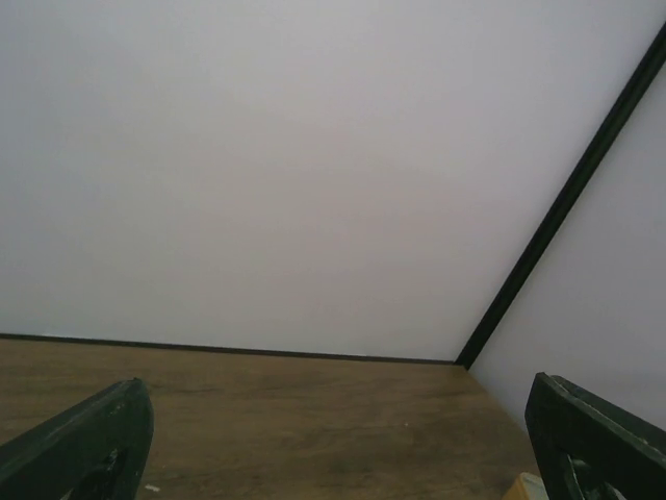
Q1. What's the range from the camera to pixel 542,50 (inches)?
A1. About 28.0in.

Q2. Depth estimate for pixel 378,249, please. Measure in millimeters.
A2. About 776mm.

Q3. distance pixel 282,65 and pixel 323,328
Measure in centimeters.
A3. About 48.6cm.

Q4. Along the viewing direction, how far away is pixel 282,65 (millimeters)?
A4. About 551mm.

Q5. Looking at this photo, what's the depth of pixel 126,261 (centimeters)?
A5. About 59.4cm.

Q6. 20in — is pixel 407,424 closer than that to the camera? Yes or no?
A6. No.

